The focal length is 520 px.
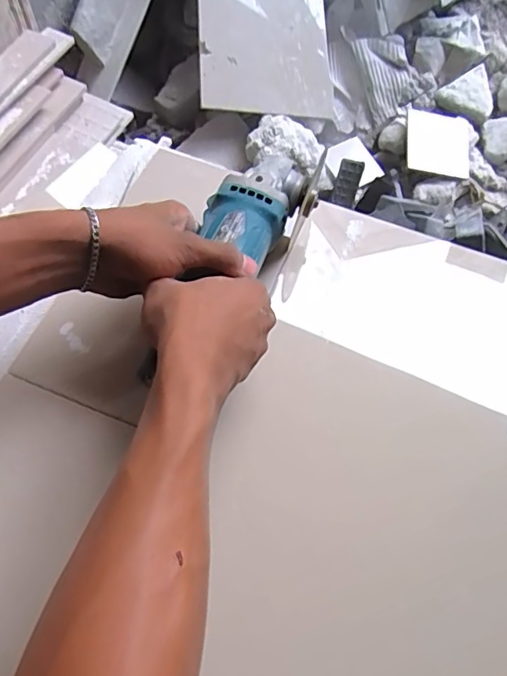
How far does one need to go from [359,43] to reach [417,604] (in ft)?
2.441

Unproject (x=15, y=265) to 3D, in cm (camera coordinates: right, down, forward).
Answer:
(-15.8, -4.8, 34.3)

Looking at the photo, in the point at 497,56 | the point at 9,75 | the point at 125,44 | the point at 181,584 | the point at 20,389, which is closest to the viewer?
the point at 181,584

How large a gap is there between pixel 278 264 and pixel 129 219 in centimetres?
17.8

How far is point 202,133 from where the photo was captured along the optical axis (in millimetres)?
765

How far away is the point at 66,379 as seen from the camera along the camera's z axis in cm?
45.1

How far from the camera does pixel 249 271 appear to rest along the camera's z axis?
1.363 ft

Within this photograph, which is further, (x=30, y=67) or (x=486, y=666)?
(x=30, y=67)

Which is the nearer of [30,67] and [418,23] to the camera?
[30,67]

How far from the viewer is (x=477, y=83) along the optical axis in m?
0.772

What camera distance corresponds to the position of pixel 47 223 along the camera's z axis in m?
0.346

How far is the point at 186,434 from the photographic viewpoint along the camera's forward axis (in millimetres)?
290

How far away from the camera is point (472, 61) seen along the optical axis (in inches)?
30.72

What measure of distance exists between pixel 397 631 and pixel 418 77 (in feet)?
2.465

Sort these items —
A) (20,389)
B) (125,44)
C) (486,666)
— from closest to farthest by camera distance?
(20,389), (486,666), (125,44)

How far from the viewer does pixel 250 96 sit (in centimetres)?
71.6

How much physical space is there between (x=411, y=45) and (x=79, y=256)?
673 millimetres

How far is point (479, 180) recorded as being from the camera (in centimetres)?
76.9

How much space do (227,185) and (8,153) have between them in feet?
1.013

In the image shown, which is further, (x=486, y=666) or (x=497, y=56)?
(x=497, y=56)

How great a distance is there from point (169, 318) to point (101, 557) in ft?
0.496

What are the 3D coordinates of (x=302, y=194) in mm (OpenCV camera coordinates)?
(45, -132, 473)

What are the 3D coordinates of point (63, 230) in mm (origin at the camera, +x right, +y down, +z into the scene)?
(-128, -73, 348)
